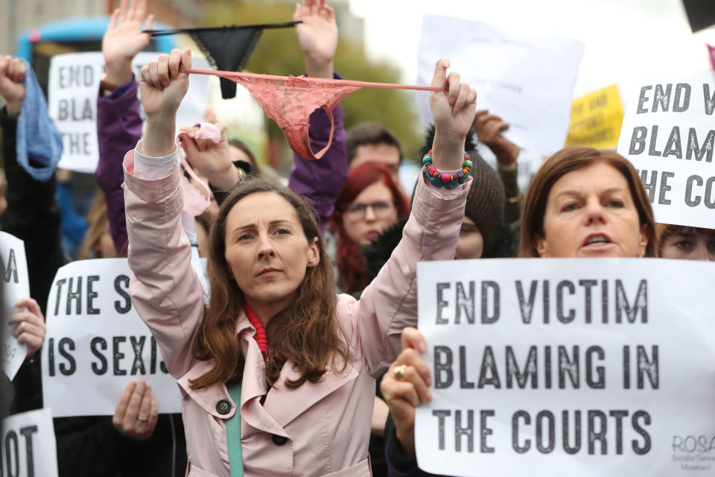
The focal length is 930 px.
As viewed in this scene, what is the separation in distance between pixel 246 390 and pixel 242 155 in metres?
1.96

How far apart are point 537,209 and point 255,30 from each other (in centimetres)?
164

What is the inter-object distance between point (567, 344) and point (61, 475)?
2.05 m

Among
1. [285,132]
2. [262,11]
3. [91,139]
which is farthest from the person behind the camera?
[262,11]

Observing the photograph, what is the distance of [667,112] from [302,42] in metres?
1.51

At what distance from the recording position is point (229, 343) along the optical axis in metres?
2.93

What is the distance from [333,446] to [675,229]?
172 cm

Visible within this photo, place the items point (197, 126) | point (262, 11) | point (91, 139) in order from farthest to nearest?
point (262, 11), point (91, 139), point (197, 126)

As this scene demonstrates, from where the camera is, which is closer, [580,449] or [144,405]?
[580,449]

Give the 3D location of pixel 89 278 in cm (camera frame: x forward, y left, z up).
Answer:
(370, 107, -16)

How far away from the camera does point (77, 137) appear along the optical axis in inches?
208

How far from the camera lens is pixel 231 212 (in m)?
3.18

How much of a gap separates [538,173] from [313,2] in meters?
1.52

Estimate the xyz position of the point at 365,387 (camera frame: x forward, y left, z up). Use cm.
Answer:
(295, -2, -47)

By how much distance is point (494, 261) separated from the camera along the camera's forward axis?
2.64 m

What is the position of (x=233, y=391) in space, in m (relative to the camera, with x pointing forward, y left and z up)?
(2.89, 0.39, -0.48)

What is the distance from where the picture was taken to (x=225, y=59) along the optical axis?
157 inches

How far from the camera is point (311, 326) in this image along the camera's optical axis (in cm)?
297

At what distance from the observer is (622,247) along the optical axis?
282 centimetres

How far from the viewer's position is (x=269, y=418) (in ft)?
9.12

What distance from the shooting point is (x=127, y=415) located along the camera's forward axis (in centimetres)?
348

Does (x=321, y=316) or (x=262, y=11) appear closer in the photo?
(x=321, y=316)

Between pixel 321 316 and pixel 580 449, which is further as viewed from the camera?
pixel 321 316
